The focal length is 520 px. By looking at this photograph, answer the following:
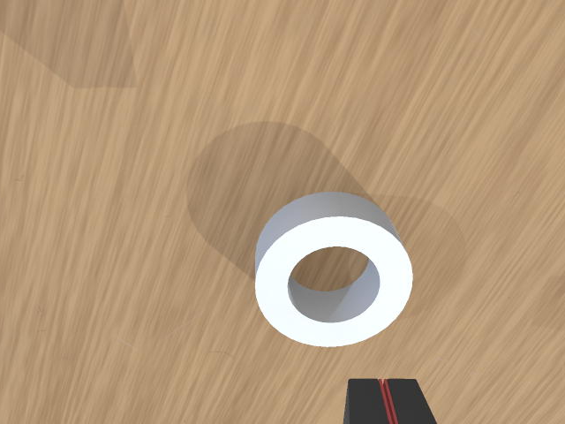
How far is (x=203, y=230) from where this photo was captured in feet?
0.625

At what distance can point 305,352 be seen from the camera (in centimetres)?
21.9

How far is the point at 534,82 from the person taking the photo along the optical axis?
0.559 feet

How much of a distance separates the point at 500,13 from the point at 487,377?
151mm

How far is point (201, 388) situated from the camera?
0.741ft

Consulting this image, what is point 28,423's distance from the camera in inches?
9.14

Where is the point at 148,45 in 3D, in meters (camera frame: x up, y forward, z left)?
(0.051, 0.160, 0.041)

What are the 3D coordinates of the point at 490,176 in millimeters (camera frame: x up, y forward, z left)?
(13, 185, -73)

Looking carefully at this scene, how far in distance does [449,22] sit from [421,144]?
3.9 centimetres

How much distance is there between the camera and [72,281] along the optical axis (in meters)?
0.198

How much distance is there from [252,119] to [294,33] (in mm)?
30

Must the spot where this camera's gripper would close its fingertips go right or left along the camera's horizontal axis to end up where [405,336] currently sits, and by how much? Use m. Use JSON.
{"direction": "right", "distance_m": 0.024}

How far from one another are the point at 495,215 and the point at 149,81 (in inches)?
5.13

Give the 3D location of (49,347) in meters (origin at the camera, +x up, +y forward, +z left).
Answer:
(-0.056, 0.213, 0.096)

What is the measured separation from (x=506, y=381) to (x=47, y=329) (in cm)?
19.6

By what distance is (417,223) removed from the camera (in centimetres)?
19.2

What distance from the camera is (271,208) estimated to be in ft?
0.615

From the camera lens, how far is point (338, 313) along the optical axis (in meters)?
0.192

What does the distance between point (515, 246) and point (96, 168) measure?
155mm

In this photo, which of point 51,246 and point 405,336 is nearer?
point 51,246

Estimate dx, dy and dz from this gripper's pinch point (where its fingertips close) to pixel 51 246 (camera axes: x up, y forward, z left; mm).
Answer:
(42, 44, 112)
